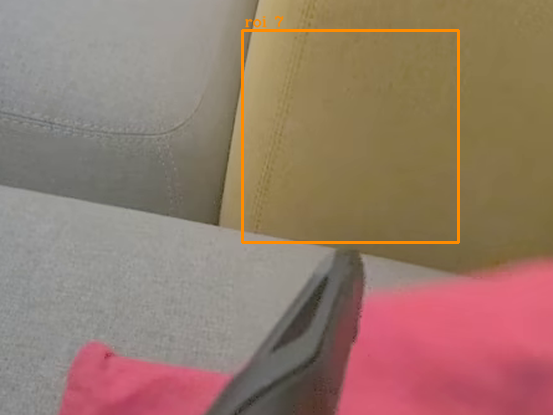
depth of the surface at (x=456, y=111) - 43 cm
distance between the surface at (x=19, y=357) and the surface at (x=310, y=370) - 21 cm
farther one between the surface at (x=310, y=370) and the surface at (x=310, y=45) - the surface at (x=310, y=45)
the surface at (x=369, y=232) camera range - 49 cm
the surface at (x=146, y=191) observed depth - 55 cm
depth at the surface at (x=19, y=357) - 27 cm
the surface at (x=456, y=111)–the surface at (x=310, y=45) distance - 11 cm
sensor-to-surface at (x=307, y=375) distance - 9 cm
